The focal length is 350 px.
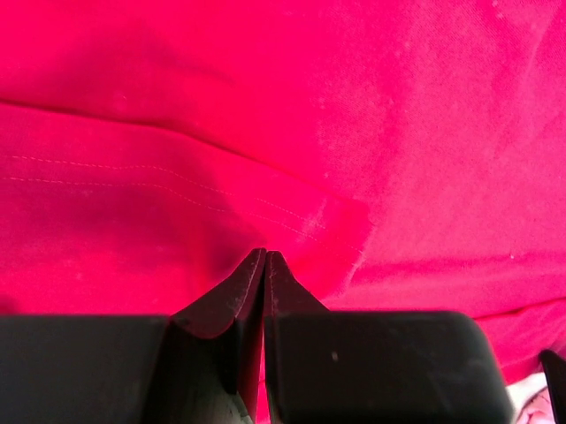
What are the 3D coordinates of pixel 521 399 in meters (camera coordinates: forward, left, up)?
(0.476, -0.337, -0.254)

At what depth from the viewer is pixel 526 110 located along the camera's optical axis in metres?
0.186

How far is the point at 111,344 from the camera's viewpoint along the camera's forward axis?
0.033 meters

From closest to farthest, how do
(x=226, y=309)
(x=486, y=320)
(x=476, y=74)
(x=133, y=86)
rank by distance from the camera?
(x=226, y=309)
(x=133, y=86)
(x=476, y=74)
(x=486, y=320)

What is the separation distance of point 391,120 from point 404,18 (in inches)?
1.60

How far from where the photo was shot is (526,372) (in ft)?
1.338

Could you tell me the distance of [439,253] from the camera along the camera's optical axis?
223 millimetres

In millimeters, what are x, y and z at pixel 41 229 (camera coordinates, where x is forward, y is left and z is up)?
(125, 87, -4)

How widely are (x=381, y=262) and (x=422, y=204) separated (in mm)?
41

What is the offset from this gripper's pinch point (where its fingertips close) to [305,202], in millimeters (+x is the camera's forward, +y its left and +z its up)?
(10, -17, 24)

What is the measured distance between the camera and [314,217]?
0.543 feet

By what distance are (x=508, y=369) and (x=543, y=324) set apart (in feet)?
0.224

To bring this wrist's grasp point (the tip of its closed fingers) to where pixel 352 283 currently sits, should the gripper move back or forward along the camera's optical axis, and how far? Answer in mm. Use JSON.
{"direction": "forward", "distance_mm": 56}

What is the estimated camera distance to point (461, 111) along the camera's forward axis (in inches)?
6.71

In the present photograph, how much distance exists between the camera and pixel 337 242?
7.08 inches

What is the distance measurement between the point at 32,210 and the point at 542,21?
0.231m

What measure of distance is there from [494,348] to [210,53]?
1.218ft

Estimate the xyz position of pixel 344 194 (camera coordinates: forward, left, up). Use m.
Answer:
(0.168, -0.032, 0.011)

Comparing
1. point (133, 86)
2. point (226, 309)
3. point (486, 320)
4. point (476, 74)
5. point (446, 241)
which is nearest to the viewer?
point (226, 309)

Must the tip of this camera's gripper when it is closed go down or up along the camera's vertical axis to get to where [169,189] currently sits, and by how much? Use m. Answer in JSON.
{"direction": "up", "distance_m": 0.028}

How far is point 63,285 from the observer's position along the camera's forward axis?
0.453ft

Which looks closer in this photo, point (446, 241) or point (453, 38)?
point (453, 38)

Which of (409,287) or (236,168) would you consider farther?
(409,287)

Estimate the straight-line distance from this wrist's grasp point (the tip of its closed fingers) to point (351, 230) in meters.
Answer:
0.054

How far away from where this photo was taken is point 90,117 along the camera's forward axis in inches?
4.49

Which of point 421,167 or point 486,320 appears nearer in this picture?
point 421,167

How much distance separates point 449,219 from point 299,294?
155 millimetres
